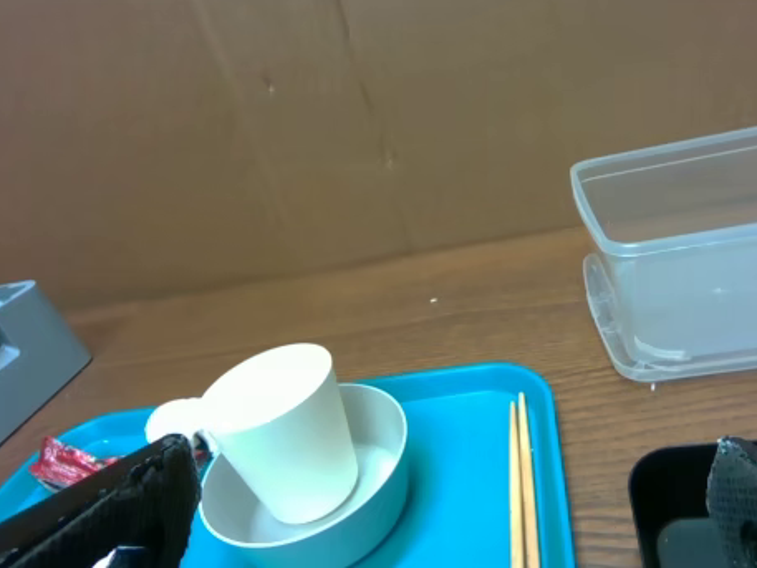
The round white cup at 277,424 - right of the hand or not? no
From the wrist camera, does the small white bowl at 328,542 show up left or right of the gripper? left
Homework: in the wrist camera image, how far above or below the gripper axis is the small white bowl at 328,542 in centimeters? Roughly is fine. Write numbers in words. down: seventeen centimetres
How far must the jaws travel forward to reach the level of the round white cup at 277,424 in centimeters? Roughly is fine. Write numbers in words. fourteen centimetres
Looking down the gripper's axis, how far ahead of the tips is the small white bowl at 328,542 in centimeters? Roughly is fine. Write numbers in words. eleven centimetres
